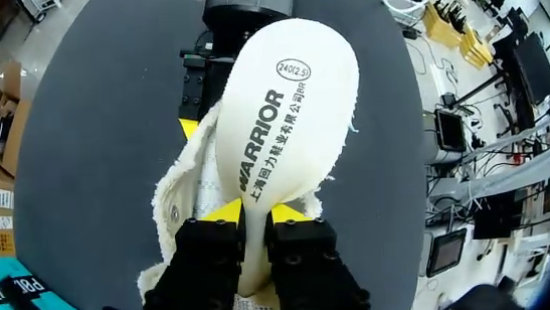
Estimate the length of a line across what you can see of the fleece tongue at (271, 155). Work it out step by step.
True size ≈ 5.7 cm
Edges: (216, 137), (327, 174)
Size in the image = √((327 − 216)² + (174 − 137)²) = 117 px
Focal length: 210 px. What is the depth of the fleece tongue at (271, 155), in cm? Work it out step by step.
Depth = focal length × true size ÷ size in the image = 210 × 5.7 ÷ 117 = 10.2 cm
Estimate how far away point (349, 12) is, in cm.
31.4
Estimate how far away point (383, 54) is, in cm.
28.8
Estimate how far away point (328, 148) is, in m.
0.093
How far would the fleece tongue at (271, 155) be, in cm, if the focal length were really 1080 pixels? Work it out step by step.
Depth = focal length × true size ÷ size in the image = 1080 × 5.7 ÷ 117 = 52.6 cm
